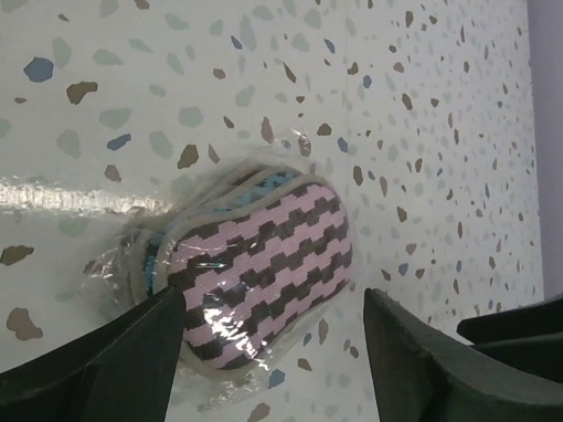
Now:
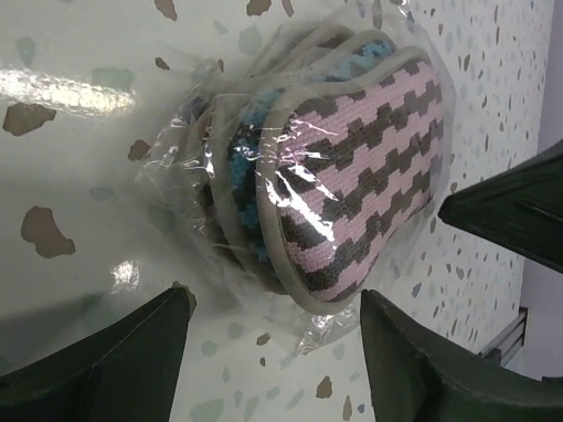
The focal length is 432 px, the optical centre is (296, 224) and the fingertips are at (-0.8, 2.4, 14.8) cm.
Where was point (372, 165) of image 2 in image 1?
[255, 267]
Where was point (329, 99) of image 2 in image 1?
[212, 226]
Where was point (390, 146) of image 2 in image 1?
[275, 251]
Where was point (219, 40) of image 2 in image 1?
[155, 188]
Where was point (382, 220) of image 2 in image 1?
[271, 307]
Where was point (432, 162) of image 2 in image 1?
[333, 259]
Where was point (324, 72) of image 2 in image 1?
[228, 202]
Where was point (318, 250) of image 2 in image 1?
[200, 330]
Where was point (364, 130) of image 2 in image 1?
[245, 243]
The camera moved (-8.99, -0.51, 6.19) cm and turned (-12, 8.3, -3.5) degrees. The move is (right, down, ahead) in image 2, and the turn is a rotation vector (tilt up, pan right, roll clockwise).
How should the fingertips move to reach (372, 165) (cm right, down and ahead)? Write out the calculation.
Match in image 1: (255, 267)
Lens distortion: small
Corrected for the turn = (255, 267) rotated by (12, -8.3, 3.5) degrees = (190, 171)
Parallax in x = 190 - 372 = -182 px
Pixels from centre = 190 - 296 = -106 px
Depth = (focal length × move right - pixels from centre × move ahead) / parallax = (432 × (-8.99) - (-106) × 6.19) / (-182) = (-3883.68 - (-656.14)) / (-182) = -3227.54 / (-182) = 17.7 cm
Right of the camera = (x - centre x) × depth / focal length = (372 - 296) × 17.7 / 432 = 3.1 cm
Down from the camera = (y - centre y) × depth / focal length = (165 - 224) × 17.7 / 432 = -2.4 cm
From the fingertips = (right, down, depth) - fingertips = (3.1, -2.4, 17.7) - (-0.8, 2.4, 14.8) = (3.9, -4.8, 2.9) cm
If I closed now, would that point be between the fingertips? no
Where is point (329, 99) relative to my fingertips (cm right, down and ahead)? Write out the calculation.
Match in image 1: (212, 226)
Lens distortion: small
Corrected for the turn = (212, 226) rotated by (12, -8.3, 3.5) degrees = (145, 125)
Parallax in x = 145 - 329 = -184 px
Pixels from centre = 145 - 296 = -151 px
Depth = (focal length × move right - pixels from centre × move ahead) / parallax = (432 × (-8.99) - (-151) × 6.19) / (-184) = (-3883.68 - (-934.69)) / (-184) = -2948.99 / (-184) = 16.0 cm
Right of the camera = (x - centre x) × depth / focal length = (329 - 296) × 16.0 / 432 = 1.2 cm
Down from the camera = (y - centre y) × depth / focal length = (99 - 224) × 16.0 / 432 = -4.6 cm
From the fingertips = (right, down, depth) - fingertips = (1.2, -4.6, 16.0) - (-0.8, 2.4, 14.8) = (2.0, -7.0, 1.2) cm
If I closed now, would that point be between the fingertips? no
